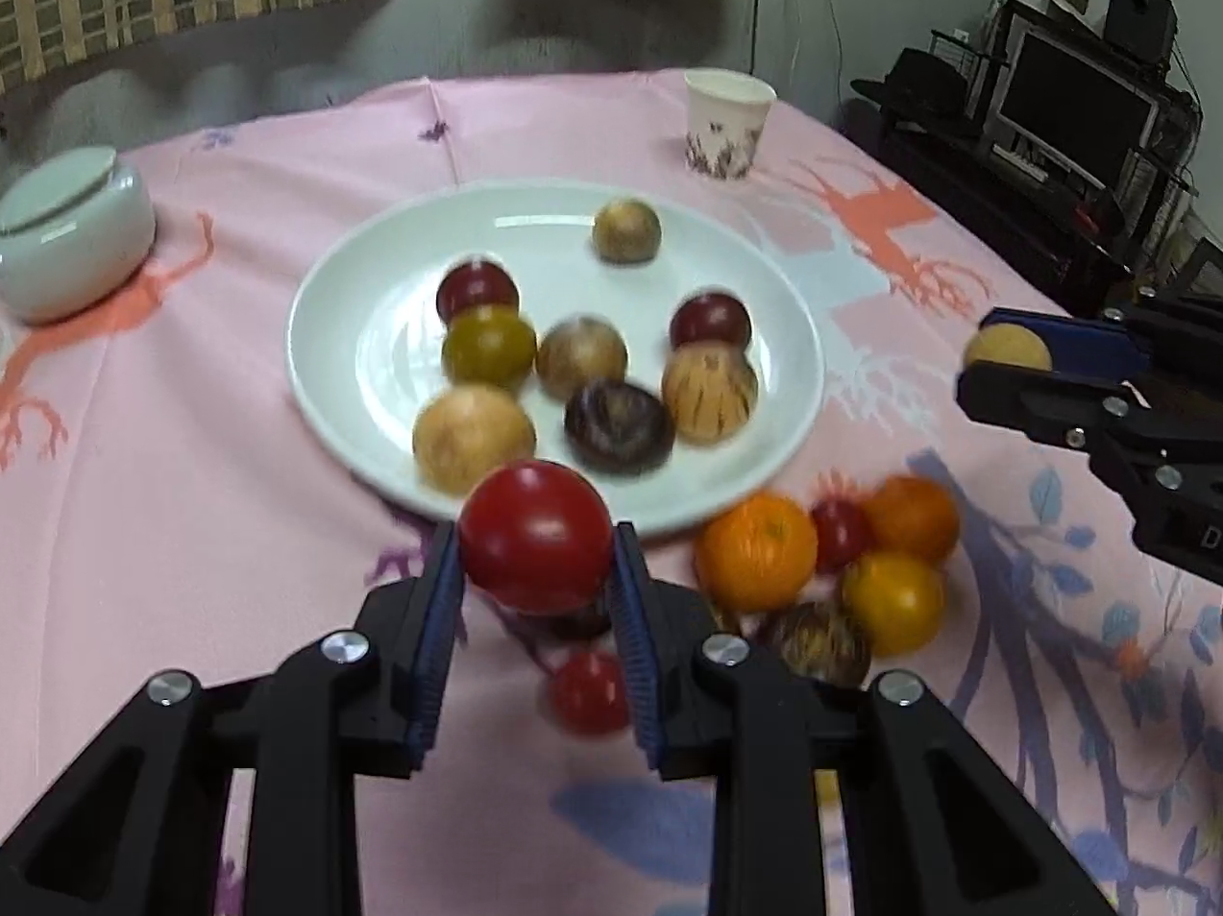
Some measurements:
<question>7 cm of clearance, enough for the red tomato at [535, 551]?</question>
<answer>Yes.</answer>
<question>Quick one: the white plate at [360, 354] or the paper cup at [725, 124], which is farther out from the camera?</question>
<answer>The paper cup.</answer>
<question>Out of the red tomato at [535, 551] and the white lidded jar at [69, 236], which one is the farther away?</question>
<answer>The white lidded jar.</answer>
